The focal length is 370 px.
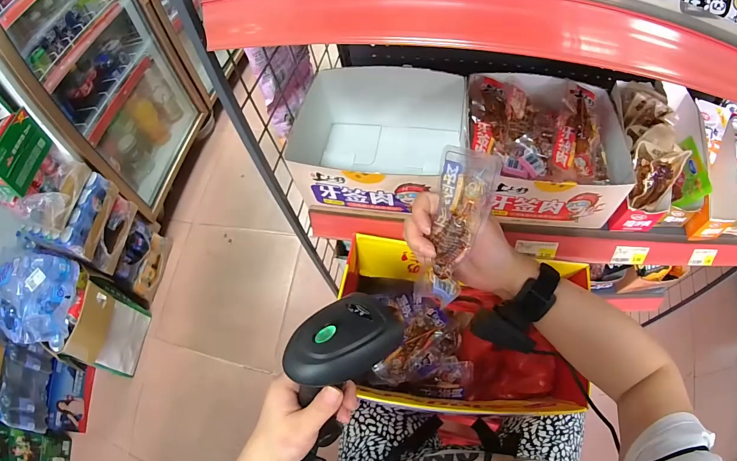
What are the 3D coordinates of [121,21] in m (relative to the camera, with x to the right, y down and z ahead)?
(-1.597, -1.276, 1.651)

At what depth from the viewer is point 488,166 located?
289 millimetres

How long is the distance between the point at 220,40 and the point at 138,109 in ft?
1.712

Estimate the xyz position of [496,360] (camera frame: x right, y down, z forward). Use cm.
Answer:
(20.6, 21.7, 54.4)

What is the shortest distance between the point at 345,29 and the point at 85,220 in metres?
0.942

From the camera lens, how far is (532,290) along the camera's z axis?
31.9 centimetres

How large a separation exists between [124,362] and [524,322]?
1277 millimetres

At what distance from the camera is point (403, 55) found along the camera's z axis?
569 mm

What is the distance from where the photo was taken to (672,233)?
40.1 cm

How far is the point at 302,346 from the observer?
25.6 centimetres

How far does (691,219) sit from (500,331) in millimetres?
346

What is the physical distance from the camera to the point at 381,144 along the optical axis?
1.734 feet

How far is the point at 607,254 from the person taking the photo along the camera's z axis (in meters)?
0.433

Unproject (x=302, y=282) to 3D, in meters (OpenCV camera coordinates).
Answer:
(-0.226, 0.179, 1.233)

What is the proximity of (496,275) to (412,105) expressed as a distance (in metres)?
0.280

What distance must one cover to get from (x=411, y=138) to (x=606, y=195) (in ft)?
0.954

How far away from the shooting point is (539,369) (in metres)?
0.443

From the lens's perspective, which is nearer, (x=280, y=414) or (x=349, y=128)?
(x=280, y=414)

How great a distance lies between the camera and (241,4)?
0.840 m
